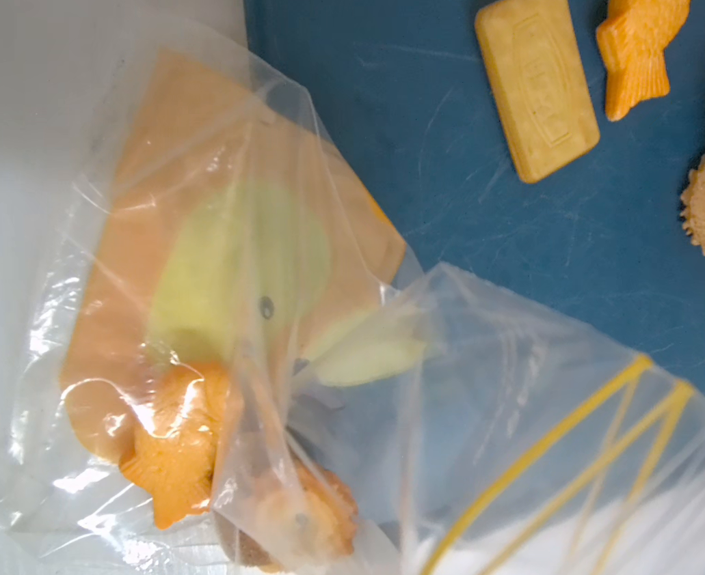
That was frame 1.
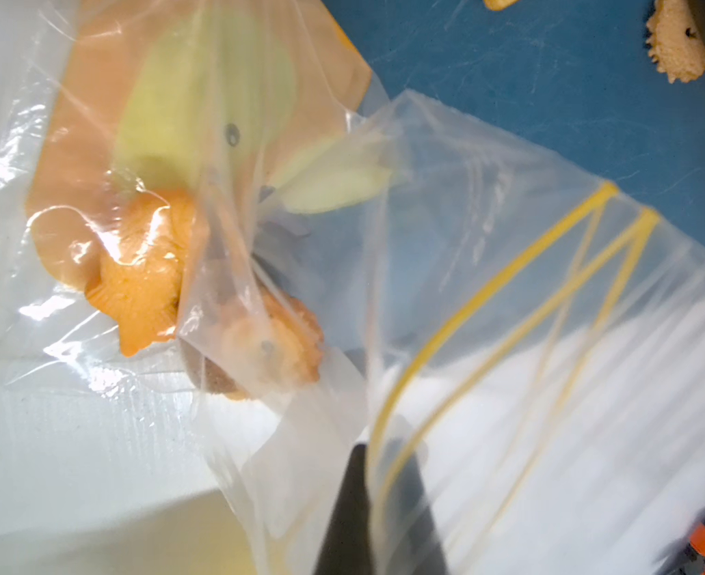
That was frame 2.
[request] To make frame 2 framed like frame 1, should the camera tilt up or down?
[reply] Up
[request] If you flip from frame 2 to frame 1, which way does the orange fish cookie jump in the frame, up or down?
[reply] Down
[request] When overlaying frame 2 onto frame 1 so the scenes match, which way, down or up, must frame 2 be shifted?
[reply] Down
